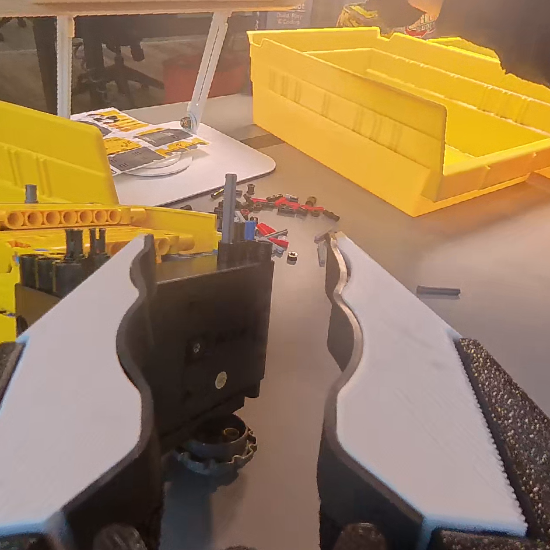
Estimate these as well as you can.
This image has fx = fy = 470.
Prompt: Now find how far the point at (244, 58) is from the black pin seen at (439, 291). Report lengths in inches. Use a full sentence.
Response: In the real scene, the black pin seen at (439, 291) and the point at (244, 58) are separated by 43.5 in, point to point.

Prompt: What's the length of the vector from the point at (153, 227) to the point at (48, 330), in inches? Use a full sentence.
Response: distance from the point at (153, 227) to the point at (48, 330) is roughly 6.0 in

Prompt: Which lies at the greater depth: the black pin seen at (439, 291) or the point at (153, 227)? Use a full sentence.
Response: Between the black pin seen at (439, 291) and the point at (153, 227), the one lying at greater depth is the black pin seen at (439, 291).

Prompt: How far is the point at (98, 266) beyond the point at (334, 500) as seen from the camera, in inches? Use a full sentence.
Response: Along the optical axis, the point at (98, 266) is offset behind the point at (334, 500) by 2.5 in.

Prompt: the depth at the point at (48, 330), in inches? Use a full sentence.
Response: The estimated depth of the point at (48, 330) from the camera is 3.6 in.

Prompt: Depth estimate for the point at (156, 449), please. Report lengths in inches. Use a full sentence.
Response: The point at (156, 449) has a depth from the camera of 2.9 in.

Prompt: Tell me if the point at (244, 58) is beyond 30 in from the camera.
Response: Yes

